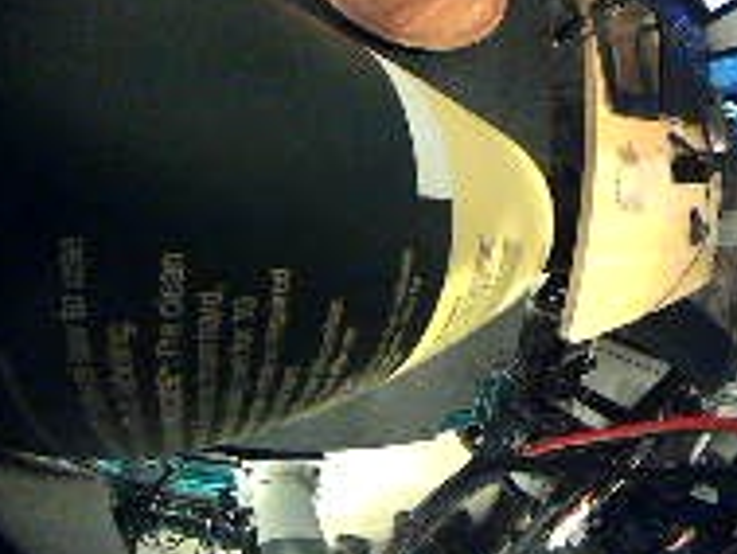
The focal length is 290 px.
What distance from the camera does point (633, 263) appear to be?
477mm

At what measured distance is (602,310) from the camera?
1.552 feet

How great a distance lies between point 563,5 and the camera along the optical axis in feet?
1.375

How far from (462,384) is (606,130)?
1.569 feet

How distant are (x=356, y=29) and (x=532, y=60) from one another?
25.4 centimetres

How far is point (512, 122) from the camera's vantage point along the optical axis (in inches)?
11.81

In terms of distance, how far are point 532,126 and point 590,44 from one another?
28.9 cm

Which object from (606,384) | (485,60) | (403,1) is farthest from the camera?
(606,384)

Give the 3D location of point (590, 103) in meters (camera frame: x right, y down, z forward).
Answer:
(0.399, -0.270, 0.360)

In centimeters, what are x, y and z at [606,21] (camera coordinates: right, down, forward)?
(49.0, -45.5, 30.5)

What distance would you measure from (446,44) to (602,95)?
0.377 meters

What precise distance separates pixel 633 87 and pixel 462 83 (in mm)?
468

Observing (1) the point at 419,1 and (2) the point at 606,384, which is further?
(2) the point at 606,384

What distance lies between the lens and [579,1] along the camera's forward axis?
32.3 cm

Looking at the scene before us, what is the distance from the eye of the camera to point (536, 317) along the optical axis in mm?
1417

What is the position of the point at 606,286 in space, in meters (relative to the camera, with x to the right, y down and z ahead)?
(0.433, 0.055, 0.458)

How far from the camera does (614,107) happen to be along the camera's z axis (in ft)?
1.174

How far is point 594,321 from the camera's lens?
18.64 inches

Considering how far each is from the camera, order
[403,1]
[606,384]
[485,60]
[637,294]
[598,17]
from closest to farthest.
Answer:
[403,1]
[485,60]
[598,17]
[637,294]
[606,384]

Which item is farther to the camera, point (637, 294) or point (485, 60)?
point (637, 294)

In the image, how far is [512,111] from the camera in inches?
11.63

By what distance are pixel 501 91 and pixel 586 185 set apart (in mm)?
259
